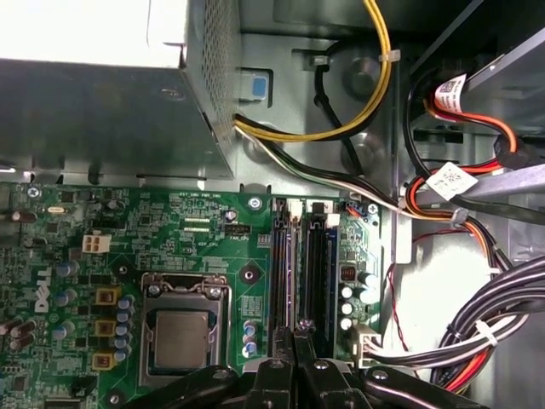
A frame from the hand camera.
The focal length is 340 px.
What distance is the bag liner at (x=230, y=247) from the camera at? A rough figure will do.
I can't tell, because I don't see any bag liner.
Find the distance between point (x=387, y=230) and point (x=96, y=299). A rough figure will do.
About 18 centimeters apart.
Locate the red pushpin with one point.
I can't find the red pushpin in this picture.
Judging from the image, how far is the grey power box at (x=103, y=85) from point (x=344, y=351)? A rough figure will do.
Roughly 18 centimeters in a straight line.
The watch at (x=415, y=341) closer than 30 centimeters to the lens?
The camera can't see the watch from here.
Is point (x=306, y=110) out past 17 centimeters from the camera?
yes
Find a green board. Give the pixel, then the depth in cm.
(x=205, y=239), 20 centimeters
